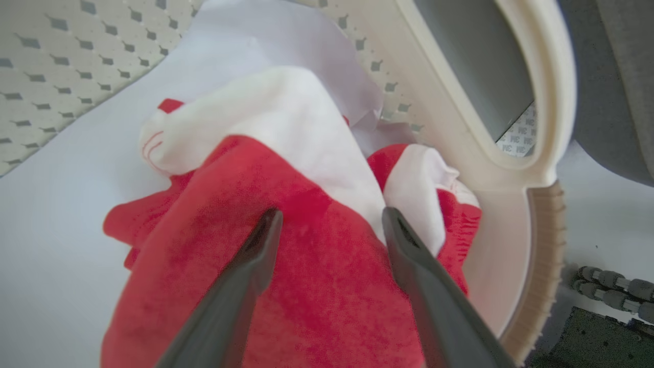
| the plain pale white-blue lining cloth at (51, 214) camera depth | 13.5 centimetres |
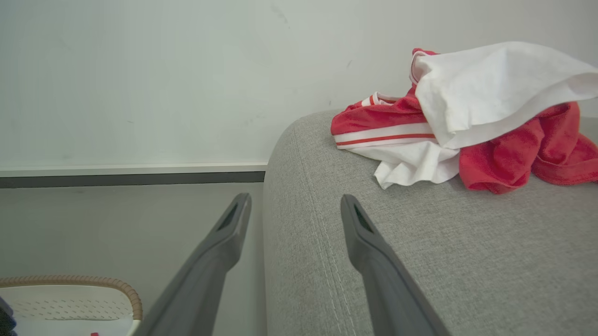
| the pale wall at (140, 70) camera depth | 47.0 centimetres |
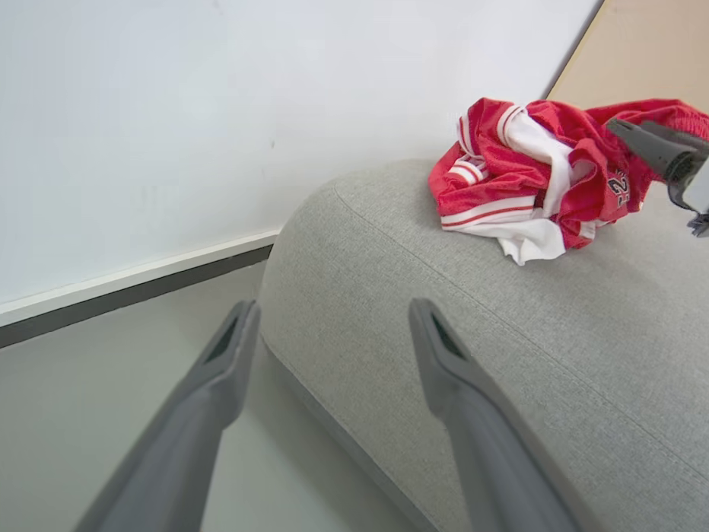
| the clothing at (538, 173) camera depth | 36.5 centimetres |
